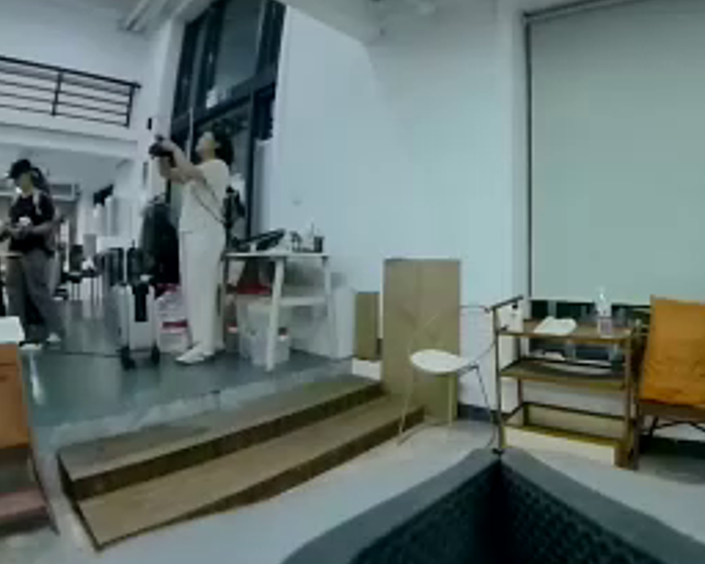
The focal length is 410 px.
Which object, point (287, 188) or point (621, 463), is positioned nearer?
point (621, 463)

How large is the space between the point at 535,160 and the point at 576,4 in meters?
1.063

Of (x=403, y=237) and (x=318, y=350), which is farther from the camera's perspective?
(x=318, y=350)

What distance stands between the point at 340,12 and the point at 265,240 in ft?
5.509

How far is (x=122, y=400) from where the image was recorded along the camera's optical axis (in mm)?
2288

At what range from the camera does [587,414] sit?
6.321 feet

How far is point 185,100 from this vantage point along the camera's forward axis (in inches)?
238.47

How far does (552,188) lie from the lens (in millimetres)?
2215

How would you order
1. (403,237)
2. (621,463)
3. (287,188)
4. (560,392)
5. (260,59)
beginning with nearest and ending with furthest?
(621,463), (560,392), (403,237), (287,188), (260,59)

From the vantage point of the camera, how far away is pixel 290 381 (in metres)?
2.747

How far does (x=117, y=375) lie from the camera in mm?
2738

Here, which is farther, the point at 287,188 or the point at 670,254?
the point at 287,188

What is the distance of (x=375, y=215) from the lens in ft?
9.855

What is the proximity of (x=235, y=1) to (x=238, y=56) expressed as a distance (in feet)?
3.340

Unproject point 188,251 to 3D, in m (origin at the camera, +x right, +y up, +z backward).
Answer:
(-1.137, 0.197, -2.997)

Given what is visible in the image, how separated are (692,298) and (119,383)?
3.300m

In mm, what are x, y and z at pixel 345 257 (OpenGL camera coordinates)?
(-55, 186, -3249)

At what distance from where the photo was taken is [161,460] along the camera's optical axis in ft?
6.073

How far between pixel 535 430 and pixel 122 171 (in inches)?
279.60

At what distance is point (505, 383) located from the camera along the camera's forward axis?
2.270 meters

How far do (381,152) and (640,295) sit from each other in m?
1.989

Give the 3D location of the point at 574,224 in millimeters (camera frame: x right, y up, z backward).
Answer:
(1241, 327, -2125)

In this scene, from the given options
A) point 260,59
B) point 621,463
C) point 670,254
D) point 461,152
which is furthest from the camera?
point 260,59
